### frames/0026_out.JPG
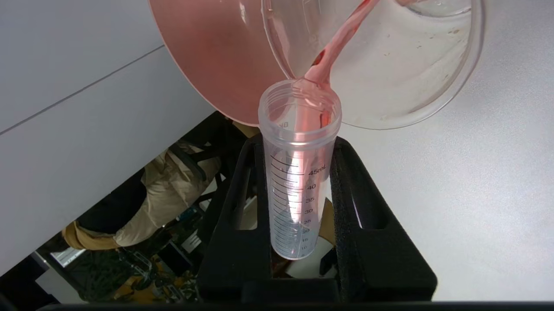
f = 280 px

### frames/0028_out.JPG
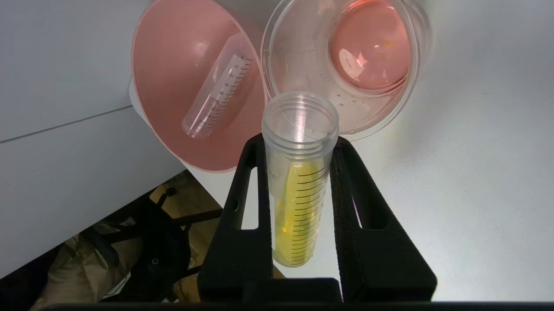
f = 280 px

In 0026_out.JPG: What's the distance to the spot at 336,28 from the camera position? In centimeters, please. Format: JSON {"estimate_cm": 22.6}
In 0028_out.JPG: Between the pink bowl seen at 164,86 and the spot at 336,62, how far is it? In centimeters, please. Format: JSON {"estimate_cm": 17.3}
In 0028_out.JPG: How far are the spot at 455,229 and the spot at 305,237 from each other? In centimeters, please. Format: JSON {"estimate_cm": 17.7}
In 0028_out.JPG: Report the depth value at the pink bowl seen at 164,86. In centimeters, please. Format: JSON {"estimate_cm": 28.7}
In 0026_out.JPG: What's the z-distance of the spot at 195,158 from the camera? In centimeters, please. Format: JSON {"estimate_cm": 106.0}
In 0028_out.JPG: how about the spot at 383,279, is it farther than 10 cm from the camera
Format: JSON {"estimate": false}
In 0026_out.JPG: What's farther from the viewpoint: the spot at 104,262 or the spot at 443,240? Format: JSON {"estimate": "spot at 104,262"}
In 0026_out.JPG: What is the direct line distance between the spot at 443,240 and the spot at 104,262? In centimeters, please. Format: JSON {"estimate_cm": 292.4}
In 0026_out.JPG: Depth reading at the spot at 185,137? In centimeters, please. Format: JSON {"estimate_cm": 102.0}
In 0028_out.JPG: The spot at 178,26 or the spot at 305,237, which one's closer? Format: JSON {"estimate": "spot at 305,237"}
